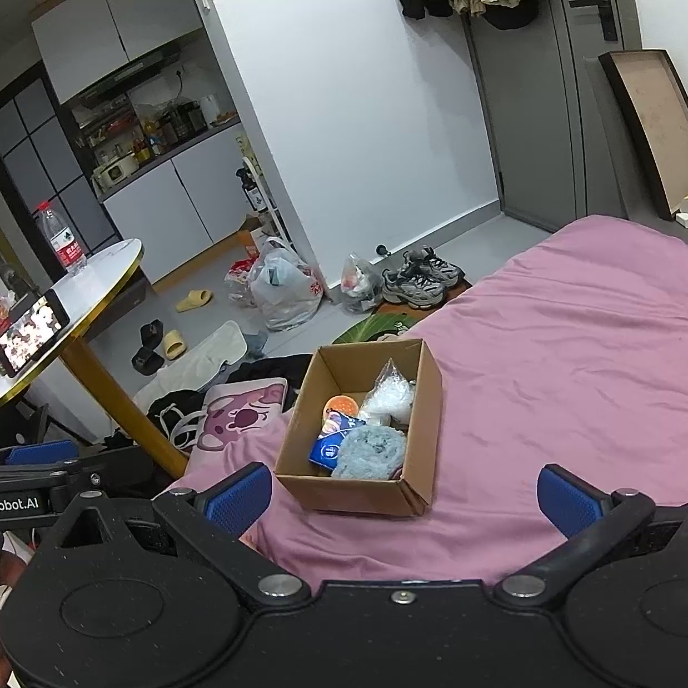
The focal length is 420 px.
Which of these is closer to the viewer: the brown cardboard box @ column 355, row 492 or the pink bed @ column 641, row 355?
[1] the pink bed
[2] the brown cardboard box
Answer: 2
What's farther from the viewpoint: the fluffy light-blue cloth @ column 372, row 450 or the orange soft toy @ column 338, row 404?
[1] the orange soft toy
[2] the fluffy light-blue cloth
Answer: 1
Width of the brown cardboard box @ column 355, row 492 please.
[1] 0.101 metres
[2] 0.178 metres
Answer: 2
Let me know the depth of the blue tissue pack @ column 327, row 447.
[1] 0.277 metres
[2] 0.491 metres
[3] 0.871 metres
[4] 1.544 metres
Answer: 2
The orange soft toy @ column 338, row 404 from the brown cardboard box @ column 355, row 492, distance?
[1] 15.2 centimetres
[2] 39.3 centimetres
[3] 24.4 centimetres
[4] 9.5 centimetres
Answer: 1
